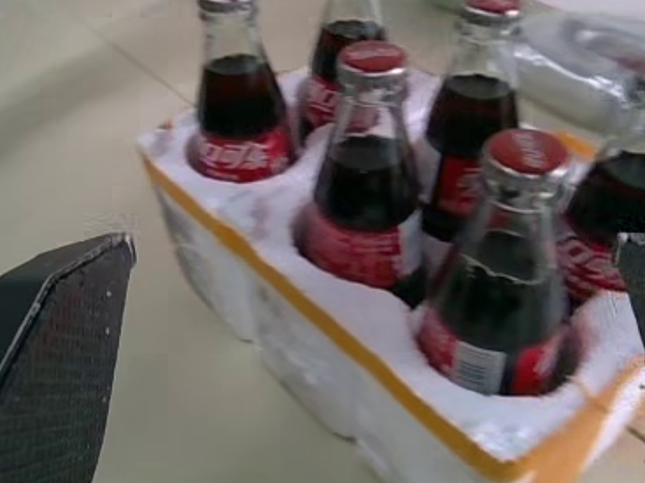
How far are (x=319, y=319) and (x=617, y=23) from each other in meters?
0.50

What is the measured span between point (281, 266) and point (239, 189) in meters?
0.06

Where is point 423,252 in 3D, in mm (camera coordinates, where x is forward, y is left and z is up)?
(330, -47, -5)

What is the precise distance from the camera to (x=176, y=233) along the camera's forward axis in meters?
0.38

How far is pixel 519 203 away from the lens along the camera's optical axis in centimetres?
22.5

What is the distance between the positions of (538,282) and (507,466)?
0.206 feet

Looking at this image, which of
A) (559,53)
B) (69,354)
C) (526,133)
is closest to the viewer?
(69,354)

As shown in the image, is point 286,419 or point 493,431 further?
point 286,419

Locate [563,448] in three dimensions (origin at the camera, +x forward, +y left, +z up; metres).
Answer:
(0.263, -0.088, -0.076)

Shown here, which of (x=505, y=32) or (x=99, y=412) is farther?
(x=505, y=32)

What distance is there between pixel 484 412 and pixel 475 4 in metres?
0.17

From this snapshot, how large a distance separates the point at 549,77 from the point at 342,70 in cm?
37.1

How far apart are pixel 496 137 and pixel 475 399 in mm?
92

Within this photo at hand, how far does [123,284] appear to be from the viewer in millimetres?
97

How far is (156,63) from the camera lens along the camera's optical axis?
0.62 meters

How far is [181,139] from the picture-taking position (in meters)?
0.38

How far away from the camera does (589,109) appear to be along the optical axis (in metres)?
0.56

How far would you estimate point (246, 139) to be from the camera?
34.2 cm

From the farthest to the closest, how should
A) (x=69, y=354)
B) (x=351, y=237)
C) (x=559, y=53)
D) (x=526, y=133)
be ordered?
(x=559, y=53)
(x=351, y=237)
(x=526, y=133)
(x=69, y=354)

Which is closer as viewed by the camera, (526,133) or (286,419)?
(526,133)

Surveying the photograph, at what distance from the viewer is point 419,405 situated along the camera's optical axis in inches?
10.01

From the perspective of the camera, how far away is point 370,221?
29.7 cm

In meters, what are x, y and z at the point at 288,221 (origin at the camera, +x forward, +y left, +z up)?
(0.327, 0.016, 0.010)
